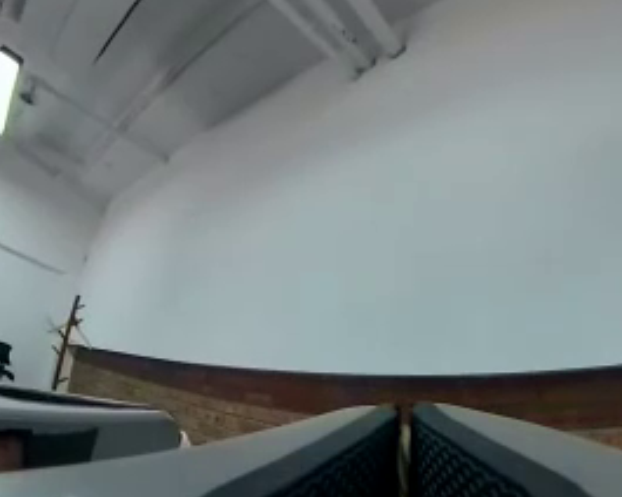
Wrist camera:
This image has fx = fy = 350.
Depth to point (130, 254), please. 2.77 meters.
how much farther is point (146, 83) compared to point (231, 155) 0.35 meters.
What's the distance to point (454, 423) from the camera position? 0.09 meters.
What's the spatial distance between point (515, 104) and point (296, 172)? 0.95 meters.
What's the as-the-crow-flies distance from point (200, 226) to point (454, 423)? 2.07 meters.
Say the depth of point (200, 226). 2.04 meters.
